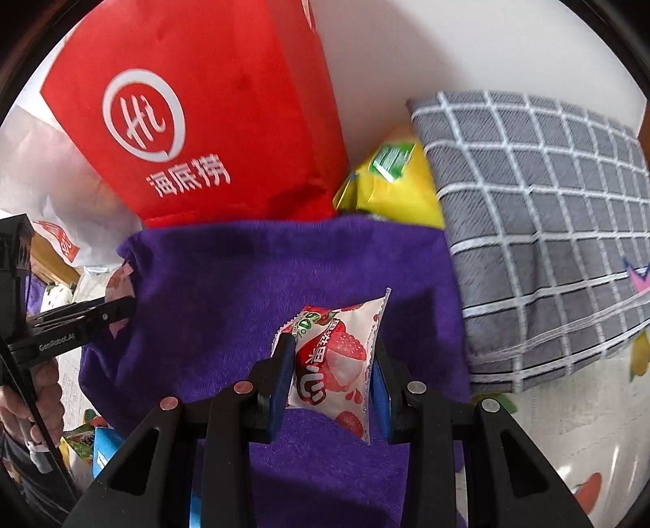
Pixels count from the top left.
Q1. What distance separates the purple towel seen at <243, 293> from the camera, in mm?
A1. 200 millimeters

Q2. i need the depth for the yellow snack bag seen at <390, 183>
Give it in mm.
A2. 173 millimeters

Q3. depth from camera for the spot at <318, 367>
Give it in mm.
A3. 101 millimeters

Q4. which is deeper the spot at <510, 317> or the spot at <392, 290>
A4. the spot at <392, 290>

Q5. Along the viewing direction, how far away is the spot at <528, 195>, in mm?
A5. 134 millimeters

